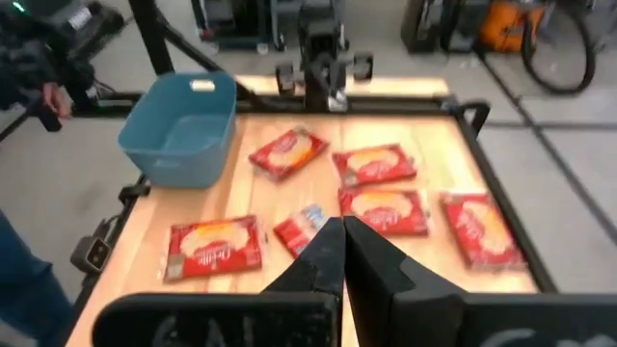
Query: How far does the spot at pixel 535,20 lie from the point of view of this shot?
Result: roughly 257.4 cm
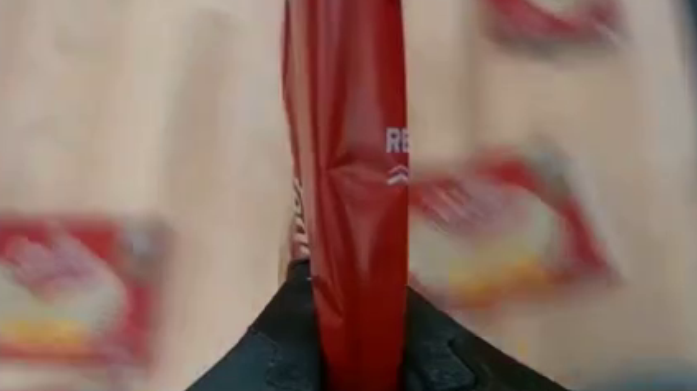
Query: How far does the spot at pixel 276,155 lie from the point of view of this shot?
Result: roughly 41.1 cm
